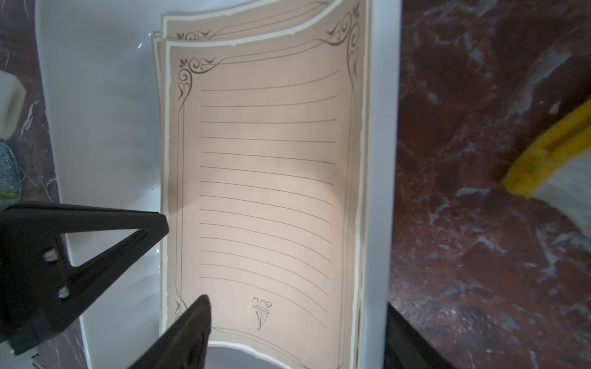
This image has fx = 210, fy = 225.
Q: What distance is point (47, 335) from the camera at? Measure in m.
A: 0.110
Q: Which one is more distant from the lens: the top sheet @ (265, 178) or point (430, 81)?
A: top sheet @ (265, 178)
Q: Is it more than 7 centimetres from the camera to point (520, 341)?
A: Yep
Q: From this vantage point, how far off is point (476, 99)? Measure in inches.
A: 4.4
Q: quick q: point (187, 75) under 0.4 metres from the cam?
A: Yep
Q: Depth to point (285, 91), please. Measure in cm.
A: 14.6
